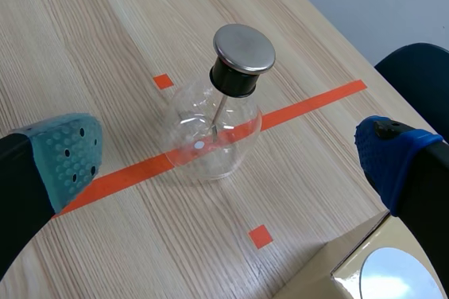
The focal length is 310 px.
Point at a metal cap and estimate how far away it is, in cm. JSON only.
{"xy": [241, 46], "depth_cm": 23.5}
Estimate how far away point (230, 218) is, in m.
0.313
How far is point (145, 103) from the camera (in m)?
0.360
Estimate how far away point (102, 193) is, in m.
0.285
